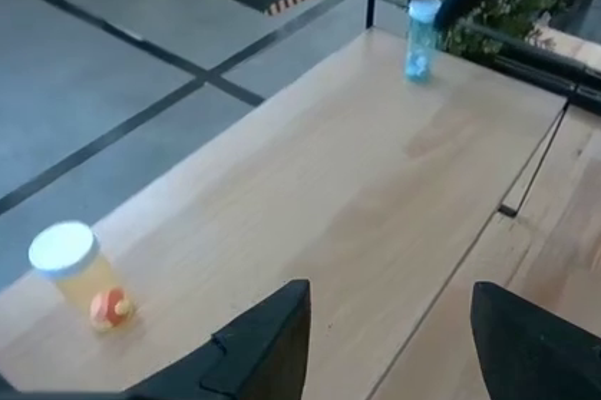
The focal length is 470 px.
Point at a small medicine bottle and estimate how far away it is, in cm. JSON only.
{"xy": [422, 27], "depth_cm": 35.5}
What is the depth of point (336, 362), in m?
0.234
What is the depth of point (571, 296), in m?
0.435
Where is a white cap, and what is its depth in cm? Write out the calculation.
Pixel: (65, 245)
Opposite edges: (51, 227), (75, 275)
Span in the image = √((75 - 51)² + (275 - 227)²) = 54 px
Actual span ≈ 2.4 cm
Distance from the camera = focal length · actual span / span in the image = 470 · 2.4 / 54 = 20.9 cm
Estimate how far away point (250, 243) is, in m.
0.279
